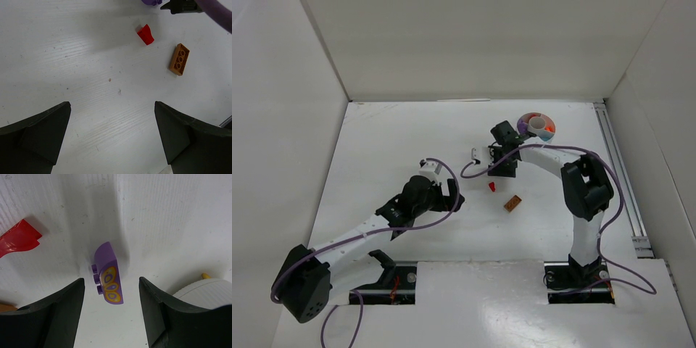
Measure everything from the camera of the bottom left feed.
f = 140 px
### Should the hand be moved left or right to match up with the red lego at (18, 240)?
Looks like left.

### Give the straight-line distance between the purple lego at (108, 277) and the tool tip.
Distance is 19 mm.

